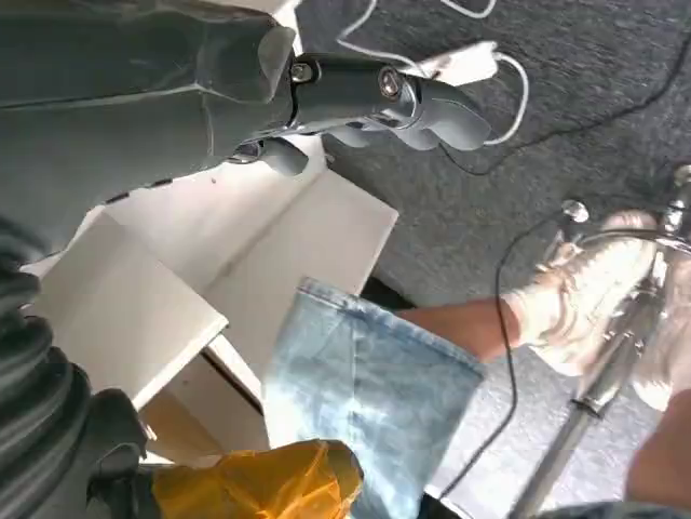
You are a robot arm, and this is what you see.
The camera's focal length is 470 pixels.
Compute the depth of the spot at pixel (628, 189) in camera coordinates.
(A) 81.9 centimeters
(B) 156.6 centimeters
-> A
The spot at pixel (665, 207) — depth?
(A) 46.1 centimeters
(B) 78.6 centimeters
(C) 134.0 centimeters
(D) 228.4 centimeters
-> B
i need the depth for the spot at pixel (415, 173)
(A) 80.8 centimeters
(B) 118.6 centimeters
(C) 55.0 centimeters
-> B
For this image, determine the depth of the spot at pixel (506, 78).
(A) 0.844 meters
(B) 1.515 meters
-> A
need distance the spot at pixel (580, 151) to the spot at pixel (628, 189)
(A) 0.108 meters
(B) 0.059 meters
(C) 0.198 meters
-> A
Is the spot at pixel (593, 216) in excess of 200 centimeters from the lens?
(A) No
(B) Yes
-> A
